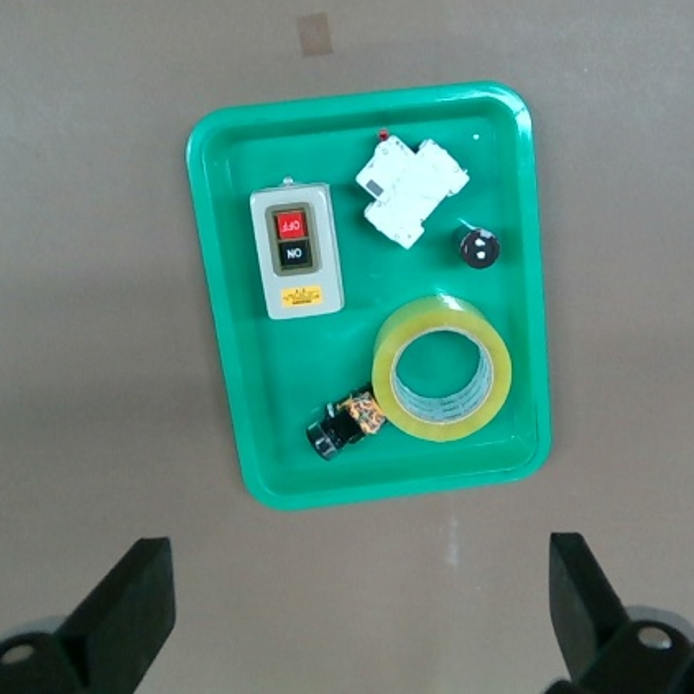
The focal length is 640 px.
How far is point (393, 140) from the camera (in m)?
0.476
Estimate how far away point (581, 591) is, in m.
0.122
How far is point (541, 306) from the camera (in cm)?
51.9
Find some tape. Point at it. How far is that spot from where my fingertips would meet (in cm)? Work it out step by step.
Where the fingertips would meet: pixel (364, 547), depth ≈ 16.4 cm
Tape: pixel (449, 418), depth ≈ 52.0 cm
Forward = object depth - fingertip depth = 52.0 - 16.4 = 35.6 cm
Right of the fingertips ≈ 4.7 cm
Down from the fingertips ≈ 2.9 cm
Straight-line distance = √(forward² + right² + down²) = √(35.6² + 4.7² + 2.9²) = 36.0 cm
